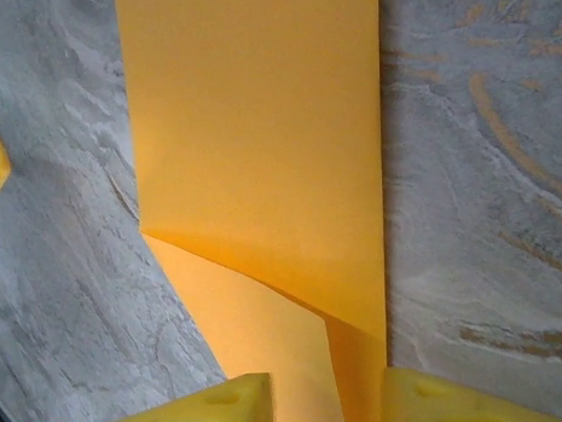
The paper located at column 255, row 105 is at a depth of 0.118 m.
The spot at pixel column 316, row 122 is at a depth of 0.107 m.
The spot at pixel column 370, row 246 is at a depth of 0.103 m.
The spot at pixel column 123, row 324 is at a depth of 0.189 m.
The spot at pixel column 238, row 364 is at a depth of 0.142 m.
The spot at pixel column 25, row 69 is at a depth of 0.207 m.
